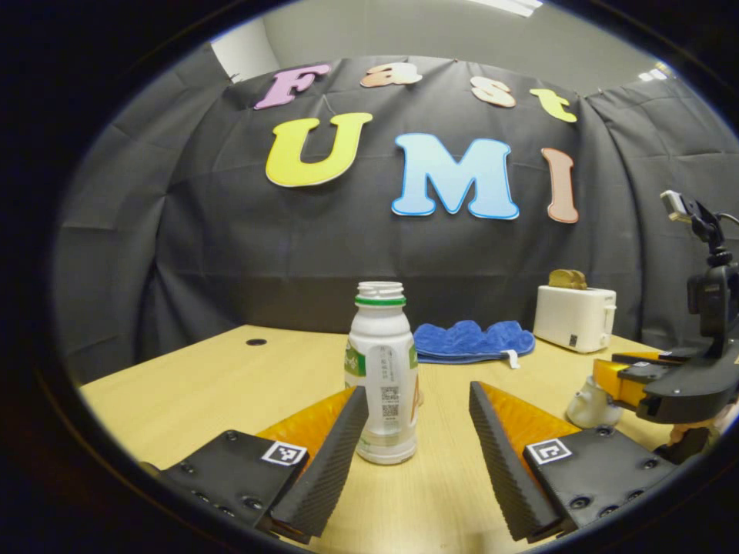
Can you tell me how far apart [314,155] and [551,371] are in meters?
0.908

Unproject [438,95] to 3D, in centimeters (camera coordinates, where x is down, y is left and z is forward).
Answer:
(-76.1, -20.5, 63.8)

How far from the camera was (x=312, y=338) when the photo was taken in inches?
25.08

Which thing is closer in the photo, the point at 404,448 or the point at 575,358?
the point at 404,448

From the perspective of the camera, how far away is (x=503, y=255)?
2.002 ft

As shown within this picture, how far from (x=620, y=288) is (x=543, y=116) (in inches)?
32.51

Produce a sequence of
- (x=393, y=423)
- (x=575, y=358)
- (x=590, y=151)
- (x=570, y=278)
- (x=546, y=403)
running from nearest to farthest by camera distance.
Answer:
(x=393, y=423), (x=546, y=403), (x=575, y=358), (x=570, y=278), (x=590, y=151)

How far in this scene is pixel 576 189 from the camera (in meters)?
0.566

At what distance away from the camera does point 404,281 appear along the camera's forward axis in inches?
25.57

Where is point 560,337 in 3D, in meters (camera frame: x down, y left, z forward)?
(0.172, -0.460, 0.454)

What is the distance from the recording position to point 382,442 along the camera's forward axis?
0.178 meters

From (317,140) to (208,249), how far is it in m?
0.563

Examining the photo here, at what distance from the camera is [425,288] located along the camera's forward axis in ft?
2.104

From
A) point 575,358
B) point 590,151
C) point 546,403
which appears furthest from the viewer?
point 590,151

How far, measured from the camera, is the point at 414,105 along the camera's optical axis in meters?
0.650

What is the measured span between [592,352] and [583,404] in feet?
1.090

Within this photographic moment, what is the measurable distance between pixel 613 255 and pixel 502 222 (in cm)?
48.4

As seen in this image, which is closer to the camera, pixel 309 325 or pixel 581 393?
pixel 581 393

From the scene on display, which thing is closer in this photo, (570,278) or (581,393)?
(581,393)

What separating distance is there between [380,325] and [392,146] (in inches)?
27.17

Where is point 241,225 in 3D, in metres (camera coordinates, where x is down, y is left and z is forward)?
(-0.188, 0.432, 0.723)

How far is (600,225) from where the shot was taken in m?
0.552

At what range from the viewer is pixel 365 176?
667mm
